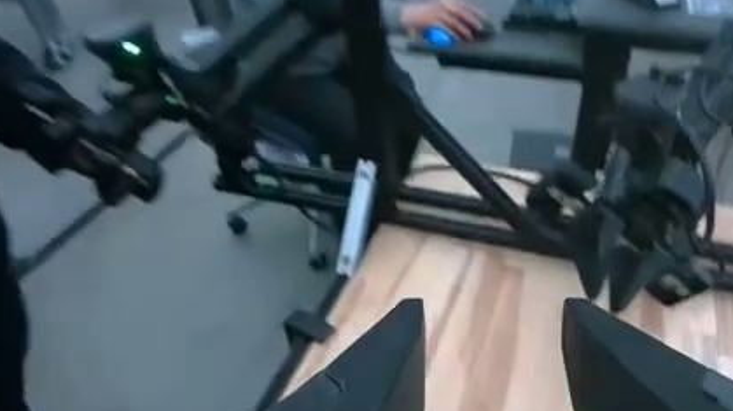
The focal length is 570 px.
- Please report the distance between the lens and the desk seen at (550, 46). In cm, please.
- 107.9cm
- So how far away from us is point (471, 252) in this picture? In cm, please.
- 76.3cm
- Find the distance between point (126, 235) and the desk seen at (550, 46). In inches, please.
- 67.5in
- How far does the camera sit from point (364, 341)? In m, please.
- 0.086m
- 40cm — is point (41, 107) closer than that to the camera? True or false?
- false
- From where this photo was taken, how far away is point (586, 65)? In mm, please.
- 1004mm
